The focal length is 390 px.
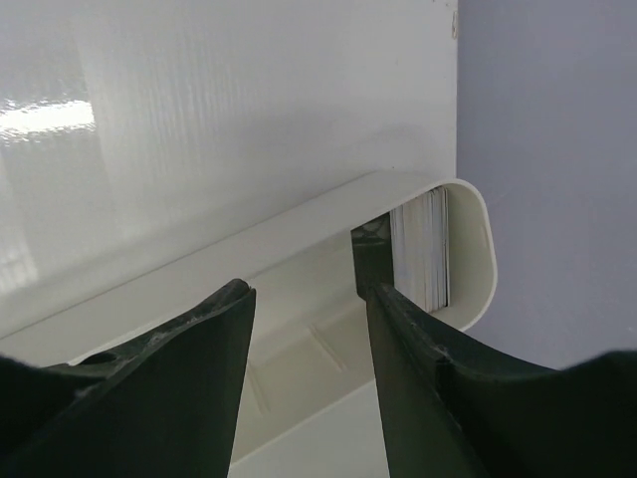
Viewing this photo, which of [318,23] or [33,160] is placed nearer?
[33,160]

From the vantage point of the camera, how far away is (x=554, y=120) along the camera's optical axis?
280mm

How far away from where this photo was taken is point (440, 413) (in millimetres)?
65

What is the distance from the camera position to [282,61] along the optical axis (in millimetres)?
254

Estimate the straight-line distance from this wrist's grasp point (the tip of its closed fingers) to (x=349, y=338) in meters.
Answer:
0.132

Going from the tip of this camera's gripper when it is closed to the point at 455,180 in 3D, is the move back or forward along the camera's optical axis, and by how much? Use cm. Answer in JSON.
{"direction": "forward", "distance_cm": 8.0}

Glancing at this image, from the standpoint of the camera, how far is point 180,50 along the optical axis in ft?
0.753

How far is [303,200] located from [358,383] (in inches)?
5.00

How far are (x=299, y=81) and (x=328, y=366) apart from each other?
189mm

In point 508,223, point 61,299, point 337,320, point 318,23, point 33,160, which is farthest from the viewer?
point 508,223

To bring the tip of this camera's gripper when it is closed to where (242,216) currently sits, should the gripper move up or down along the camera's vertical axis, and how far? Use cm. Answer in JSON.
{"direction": "up", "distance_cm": 3.2}

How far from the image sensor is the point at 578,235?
0.283m

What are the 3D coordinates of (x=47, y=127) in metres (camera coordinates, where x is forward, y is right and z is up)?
(0.211, -0.147, 0.059)

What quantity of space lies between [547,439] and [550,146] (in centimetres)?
30.0

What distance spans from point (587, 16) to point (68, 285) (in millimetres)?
364

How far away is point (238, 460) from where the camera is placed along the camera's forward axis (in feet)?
0.701

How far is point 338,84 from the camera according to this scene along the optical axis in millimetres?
272

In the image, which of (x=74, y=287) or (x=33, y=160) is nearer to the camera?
(x=33, y=160)

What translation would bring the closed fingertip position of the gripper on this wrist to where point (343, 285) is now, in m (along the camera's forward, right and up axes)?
(0.157, 0.024, -0.020)

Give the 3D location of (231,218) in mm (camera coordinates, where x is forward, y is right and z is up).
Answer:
(261, -57, 12)

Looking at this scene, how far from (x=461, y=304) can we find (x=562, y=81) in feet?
0.558

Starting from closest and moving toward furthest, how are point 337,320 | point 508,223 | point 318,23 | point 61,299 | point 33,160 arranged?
point 33,160, point 61,299, point 318,23, point 337,320, point 508,223

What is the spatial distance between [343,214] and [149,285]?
0.396ft

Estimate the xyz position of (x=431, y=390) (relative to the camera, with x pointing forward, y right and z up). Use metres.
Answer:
(0.070, 0.021, -0.028)

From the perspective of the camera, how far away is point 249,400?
0.811 feet

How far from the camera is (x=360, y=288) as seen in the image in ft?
1.002
